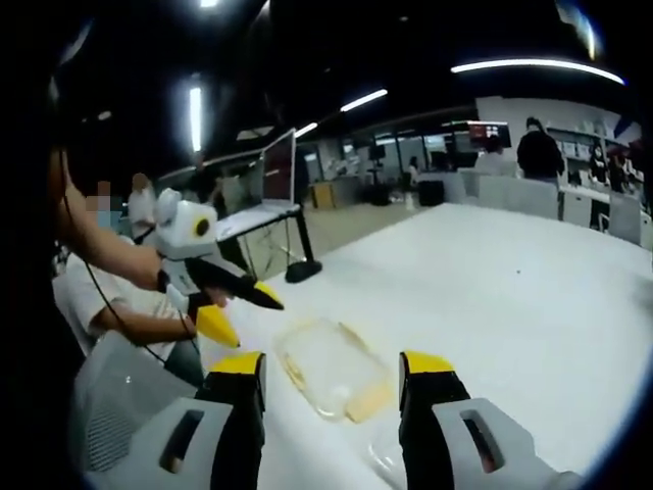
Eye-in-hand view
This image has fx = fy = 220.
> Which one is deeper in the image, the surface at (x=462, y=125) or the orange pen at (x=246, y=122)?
no orange pen in view
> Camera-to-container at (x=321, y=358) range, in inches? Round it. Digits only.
11
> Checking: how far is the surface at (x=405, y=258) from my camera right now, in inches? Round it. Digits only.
21
